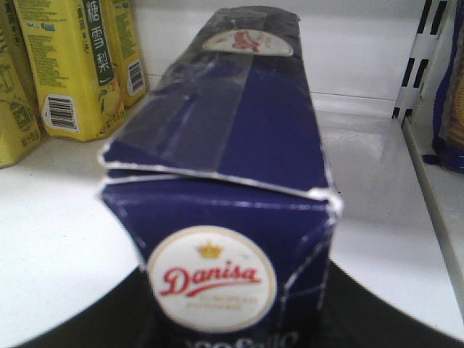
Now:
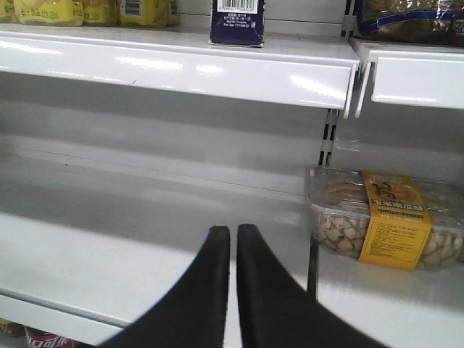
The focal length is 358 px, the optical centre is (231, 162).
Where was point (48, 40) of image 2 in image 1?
out of view
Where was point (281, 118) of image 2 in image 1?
hidden
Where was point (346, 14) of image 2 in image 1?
[404, 88]
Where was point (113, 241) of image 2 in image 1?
out of view
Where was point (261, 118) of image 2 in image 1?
hidden
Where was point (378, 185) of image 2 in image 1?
hidden
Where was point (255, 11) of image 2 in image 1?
out of view
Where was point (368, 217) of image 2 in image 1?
out of view
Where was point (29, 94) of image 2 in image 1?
out of view
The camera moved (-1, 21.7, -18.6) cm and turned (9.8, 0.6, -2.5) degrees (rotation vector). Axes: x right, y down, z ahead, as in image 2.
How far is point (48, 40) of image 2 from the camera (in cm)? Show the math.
Match in image 1: out of view, so can't triangulate
Estimated depth ≈ 29.6 cm
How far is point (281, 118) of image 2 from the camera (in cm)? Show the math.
Match in image 1: hidden, so can't triangulate
Estimated depth ≈ 61.9 cm
